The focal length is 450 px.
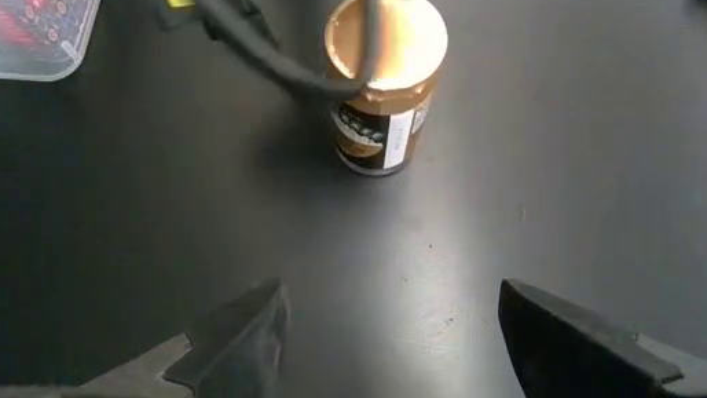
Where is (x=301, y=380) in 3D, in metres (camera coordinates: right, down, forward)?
(-0.032, 0.111, 0.268)

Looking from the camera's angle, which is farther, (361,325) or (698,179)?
(698,179)

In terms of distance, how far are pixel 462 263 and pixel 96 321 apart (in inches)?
9.41

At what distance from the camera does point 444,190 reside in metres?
0.31

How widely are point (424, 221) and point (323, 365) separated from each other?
0.375ft

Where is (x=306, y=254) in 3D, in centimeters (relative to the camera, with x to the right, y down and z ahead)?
(-3.1, 3.7, 29.4)

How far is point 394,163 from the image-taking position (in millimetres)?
289

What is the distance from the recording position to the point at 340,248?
0.29 m

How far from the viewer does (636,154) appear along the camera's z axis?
31.6 cm

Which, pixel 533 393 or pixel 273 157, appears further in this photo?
pixel 273 157

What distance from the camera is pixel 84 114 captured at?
0.33m

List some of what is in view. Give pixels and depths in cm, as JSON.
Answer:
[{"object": "jar", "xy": [383, 80], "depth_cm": 20.5}]

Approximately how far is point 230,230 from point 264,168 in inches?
1.96

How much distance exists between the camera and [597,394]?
2.64 inches

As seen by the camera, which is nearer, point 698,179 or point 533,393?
point 533,393

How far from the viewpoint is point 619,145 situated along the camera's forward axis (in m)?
0.32

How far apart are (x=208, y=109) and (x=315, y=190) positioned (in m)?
0.10

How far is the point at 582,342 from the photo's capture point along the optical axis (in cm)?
7.0
